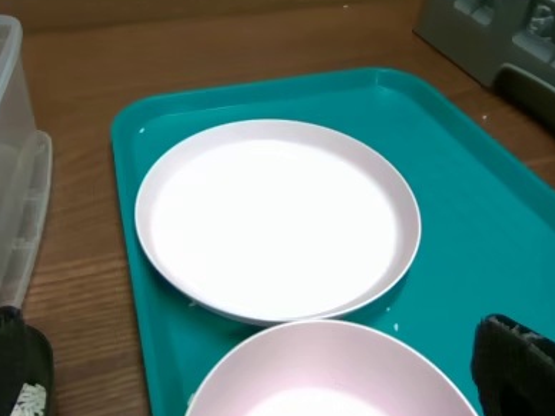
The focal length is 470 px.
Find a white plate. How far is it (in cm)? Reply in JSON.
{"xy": [278, 216], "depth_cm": 32.1}
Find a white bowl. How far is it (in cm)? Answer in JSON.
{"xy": [316, 372], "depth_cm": 21.4}
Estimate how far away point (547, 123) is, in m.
0.43
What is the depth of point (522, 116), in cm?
44.8
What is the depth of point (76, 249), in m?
0.30
